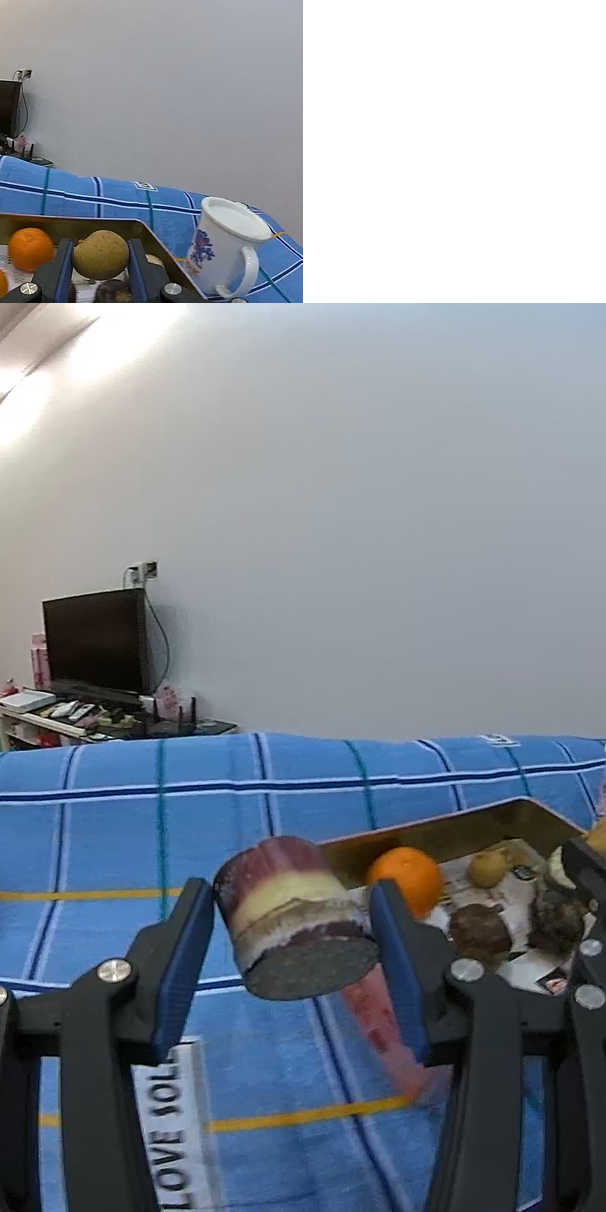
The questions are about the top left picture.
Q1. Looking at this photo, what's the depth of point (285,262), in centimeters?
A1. 28.4 centimeters.

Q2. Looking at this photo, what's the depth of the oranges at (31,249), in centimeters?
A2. 17.5 centimeters.

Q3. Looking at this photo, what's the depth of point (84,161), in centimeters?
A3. 141.8 centimeters.

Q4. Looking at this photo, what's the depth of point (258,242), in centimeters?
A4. 21.3 centimeters.

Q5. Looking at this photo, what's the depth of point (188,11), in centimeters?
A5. 113.8 centimeters.

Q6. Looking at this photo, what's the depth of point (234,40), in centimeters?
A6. 107.3 centimeters.

